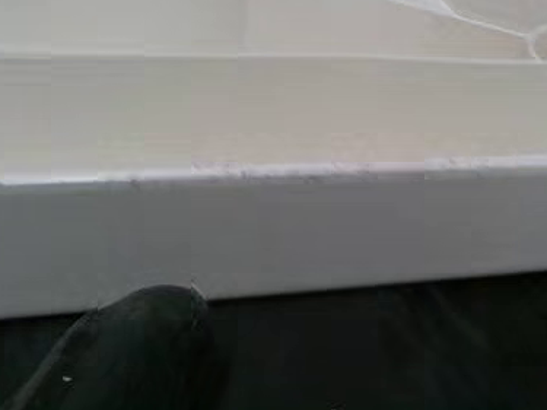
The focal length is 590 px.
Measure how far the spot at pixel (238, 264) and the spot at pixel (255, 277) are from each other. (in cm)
0.5cm
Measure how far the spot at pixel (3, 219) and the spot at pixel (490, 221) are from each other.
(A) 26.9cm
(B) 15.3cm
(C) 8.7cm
C
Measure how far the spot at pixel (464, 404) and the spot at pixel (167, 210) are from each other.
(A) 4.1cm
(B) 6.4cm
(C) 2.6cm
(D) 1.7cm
B
